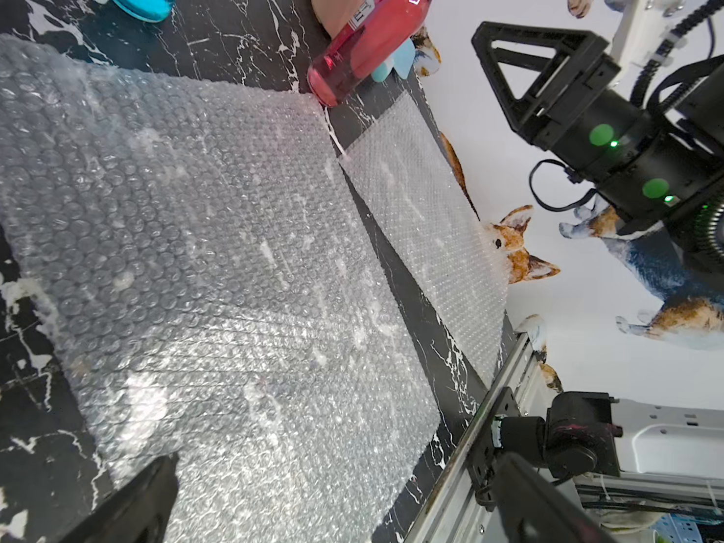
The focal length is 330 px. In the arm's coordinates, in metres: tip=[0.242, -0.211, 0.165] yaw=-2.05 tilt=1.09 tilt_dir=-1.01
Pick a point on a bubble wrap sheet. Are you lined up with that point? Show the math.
Bubble wrap sheet: at (177, 211)
Where the gripper would land if it went straight down: (159, 455)
Gap right in the picture: about -0.018 m (measured in the arm's xy plane; from this camera angle, the point appears right of the landing spot)
Gap up in the picture: about 0.152 m
Picture right, in the arm's axes = (cos(yaw), sin(yaw)) = (cos(-2.05), sin(-2.05)) = (-0.461, -0.887)
Picture up, in the arm's axes = (-sin(yaw), cos(yaw)) = (0.887, -0.461)
Move = gap right * picture right + gap up * picture up = -0.018 * (-0.461, -0.887) + 0.152 * (0.887, -0.461) = (0.143, -0.054) m
New position = tip + move = (0.242, -0.211) + (0.143, -0.054) = (0.385, -0.265) m
Length of the move = sqrt(0.143^2 + (-0.054)^2) = 0.153 m
Lined up (within 0.02 m)? 0.153 >= 0.02, so no
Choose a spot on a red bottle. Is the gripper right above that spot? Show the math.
Red bottle: at (386, 21)
Where the gripper would land if it went straight down: (159, 455)
Gap right in the picture: about 0.101 m
Gap up in the picture: about 0.359 m
Picture right, in the arm's axes = (cos(yaw), sin(yaw)) = (cos(-2.05), sin(-2.05)) = (-0.461, -0.887)
Picture up, in the arm's axes = (-sin(yaw), cos(yaw)) = (0.887, -0.461)
Move = gap right * picture right + gap up * picture up = 0.101 * (-0.461, -0.887) + 0.359 * (0.887, -0.461) = (0.272, -0.255) m
New position = tip + move = (0.242, -0.211) + (0.272, -0.255) = (0.514, -0.466) m
Length of the move = sqrt(0.272^2 + (-0.255)^2) = 0.373 m
Lined up (within 0.02 m)? 0.373 >= 0.02, so no
